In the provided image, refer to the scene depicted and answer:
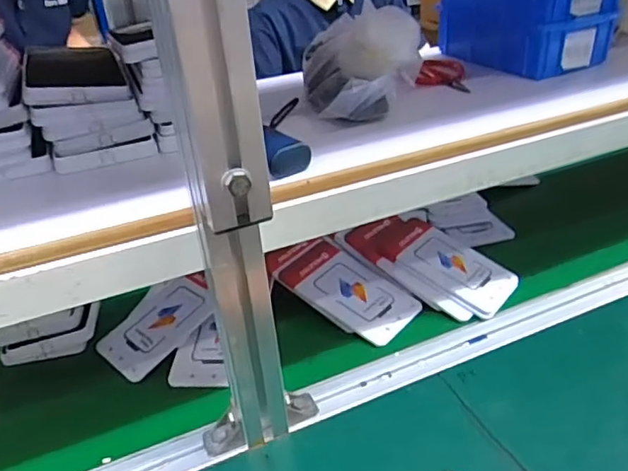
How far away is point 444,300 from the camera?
651 mm

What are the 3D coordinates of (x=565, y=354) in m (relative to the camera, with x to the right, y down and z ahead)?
(0.258, 0.122, 0.577)

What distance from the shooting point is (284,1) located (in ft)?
3.961

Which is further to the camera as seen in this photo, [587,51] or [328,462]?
[587,51]

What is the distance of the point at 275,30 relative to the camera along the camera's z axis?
3.820 feet

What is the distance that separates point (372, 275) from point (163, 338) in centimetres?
25.1

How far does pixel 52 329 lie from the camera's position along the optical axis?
2.021ft

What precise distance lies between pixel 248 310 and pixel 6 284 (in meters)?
0.169

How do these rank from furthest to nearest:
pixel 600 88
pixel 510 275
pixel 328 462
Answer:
pixel 510 275
pixel 600 88
pixel 328 462

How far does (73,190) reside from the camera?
52.8 centimetres

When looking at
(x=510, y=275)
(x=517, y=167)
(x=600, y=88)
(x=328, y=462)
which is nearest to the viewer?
(x=328, y=462)

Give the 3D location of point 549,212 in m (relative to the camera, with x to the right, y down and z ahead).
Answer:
(0.464, -0.045, 1.101)

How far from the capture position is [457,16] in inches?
27.77

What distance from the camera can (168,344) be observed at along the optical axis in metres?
0.617

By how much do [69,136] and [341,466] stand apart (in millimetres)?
376

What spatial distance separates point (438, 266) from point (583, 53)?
30.0 centimetres

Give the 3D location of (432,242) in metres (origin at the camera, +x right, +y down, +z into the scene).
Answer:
(0.150, 0.008, 0.708)

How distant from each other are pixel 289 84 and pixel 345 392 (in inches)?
12.61

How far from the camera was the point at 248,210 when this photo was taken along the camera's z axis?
1.162 ft

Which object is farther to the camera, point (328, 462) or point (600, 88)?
point (600, 88)

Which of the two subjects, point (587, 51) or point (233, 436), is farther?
point (587, 51)

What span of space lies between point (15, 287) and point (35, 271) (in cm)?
1.7

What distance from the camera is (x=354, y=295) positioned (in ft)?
2.160
